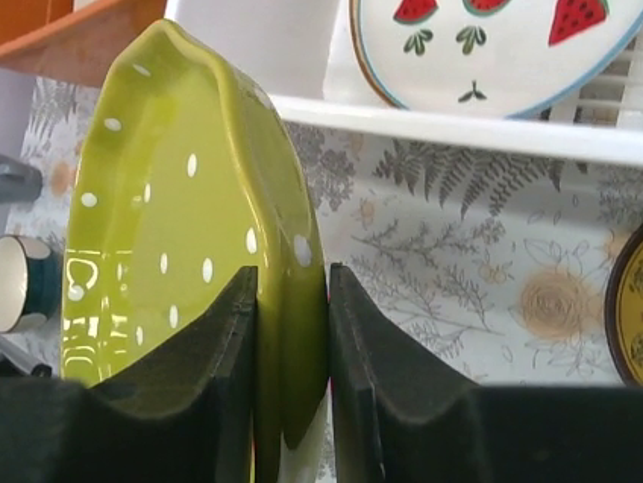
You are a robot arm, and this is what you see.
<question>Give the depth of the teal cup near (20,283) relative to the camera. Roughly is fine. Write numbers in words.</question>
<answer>sixty-six centimetres</answer>
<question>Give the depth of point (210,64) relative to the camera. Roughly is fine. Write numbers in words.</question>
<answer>fifteen centimetres</answer>
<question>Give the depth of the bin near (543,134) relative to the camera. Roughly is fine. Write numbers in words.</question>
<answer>twenty-three centimetres</answer>
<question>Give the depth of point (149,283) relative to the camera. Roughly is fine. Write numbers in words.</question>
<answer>twenty-four centimetres</answer>
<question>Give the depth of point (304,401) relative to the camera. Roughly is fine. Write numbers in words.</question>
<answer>twelve centimetres</answer>
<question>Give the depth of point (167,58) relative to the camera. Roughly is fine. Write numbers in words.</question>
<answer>twenty centimetres</answer>
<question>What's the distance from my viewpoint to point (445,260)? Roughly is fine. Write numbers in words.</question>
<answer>forty-three centimetres</answer>
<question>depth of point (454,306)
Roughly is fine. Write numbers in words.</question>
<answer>forty-two centimetres</answer>
